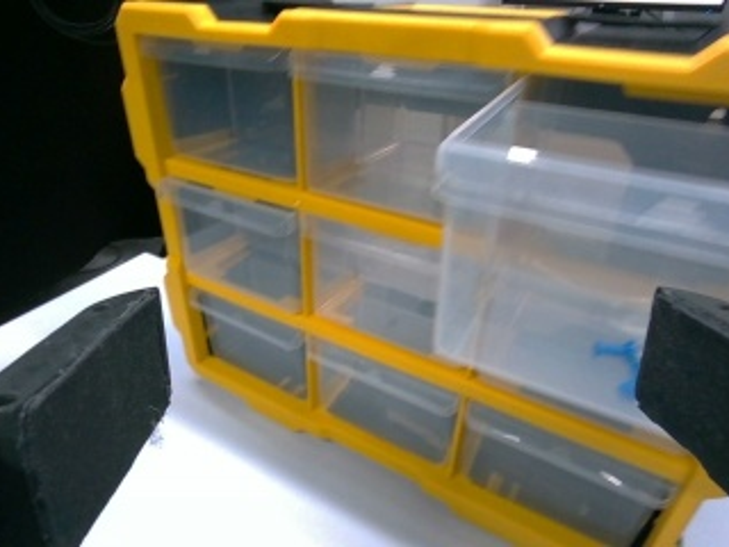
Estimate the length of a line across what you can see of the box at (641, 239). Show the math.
Physical span ~ 10.1 cm
Edge pixels: (609, 417), (663, 121)
Span in pixels = sqrt((663 - 609)**2 + (417 - 121)**2) = 301 px
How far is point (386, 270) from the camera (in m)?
0.304
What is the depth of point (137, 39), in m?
0.311
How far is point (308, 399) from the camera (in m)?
0.398
